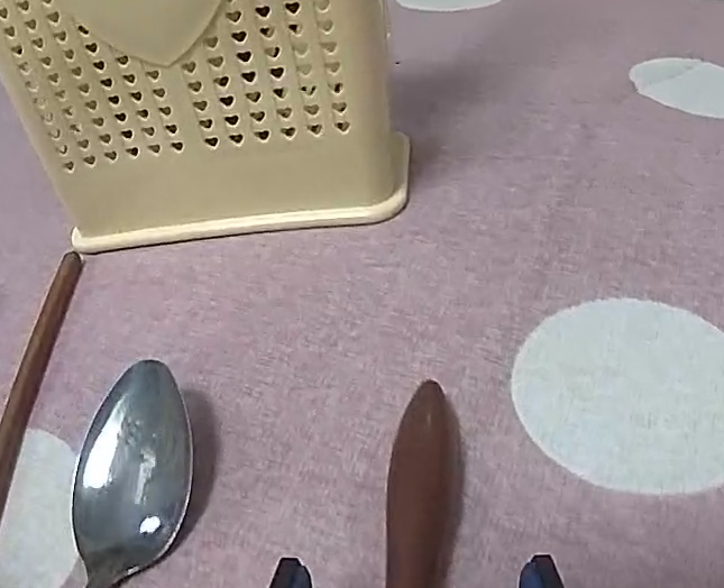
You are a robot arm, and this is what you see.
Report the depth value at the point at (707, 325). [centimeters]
18.5 centimeters

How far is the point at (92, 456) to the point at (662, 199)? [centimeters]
20.5 centimeters

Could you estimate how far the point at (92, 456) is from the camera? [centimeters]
15.8 centimeters

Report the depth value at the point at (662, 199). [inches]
9.2 inches

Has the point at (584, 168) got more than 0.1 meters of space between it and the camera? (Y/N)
Y

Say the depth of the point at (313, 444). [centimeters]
17.5 centimeters

